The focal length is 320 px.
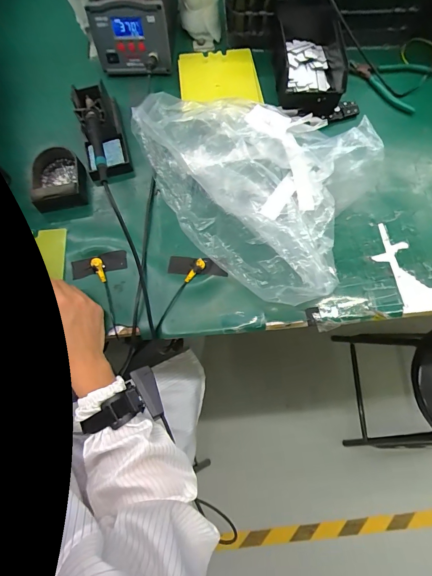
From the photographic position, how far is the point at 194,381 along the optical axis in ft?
2.106

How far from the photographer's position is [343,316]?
456 mm

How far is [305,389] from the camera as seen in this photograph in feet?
3.794

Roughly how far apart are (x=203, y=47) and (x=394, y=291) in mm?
592

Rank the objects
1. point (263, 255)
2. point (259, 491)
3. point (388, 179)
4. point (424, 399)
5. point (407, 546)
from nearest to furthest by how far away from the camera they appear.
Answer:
point (263, 255) < point (388, 179) < point (424, 399) < point (259, 491) < point (407, 546)

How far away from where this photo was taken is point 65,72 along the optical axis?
0.636m

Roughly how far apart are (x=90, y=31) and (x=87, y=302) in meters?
0.572

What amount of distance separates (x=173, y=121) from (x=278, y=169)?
0.531 feet

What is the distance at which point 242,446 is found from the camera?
114.4cm

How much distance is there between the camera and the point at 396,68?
0.592 meters

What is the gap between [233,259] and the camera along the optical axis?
0.470 meters

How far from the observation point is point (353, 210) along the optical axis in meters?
0.501

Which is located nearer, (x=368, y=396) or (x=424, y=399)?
(x=424, y=399)

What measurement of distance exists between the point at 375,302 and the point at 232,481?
36.62 inches

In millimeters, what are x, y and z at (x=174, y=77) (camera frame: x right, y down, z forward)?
(-82, -413, 630)

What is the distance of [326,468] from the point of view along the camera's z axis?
3.636 ft

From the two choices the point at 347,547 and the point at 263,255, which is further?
the point at 347,547

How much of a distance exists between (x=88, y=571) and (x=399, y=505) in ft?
4.134

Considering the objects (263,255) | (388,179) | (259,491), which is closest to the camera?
(263,255)

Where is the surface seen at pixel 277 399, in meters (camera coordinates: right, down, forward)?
(0.223, 0.404, 1.162)

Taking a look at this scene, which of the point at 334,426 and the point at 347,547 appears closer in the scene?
the point at 334,426

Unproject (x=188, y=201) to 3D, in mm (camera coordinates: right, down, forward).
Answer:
(-42, -135, 502)

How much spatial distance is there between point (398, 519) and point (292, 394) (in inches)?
20.51
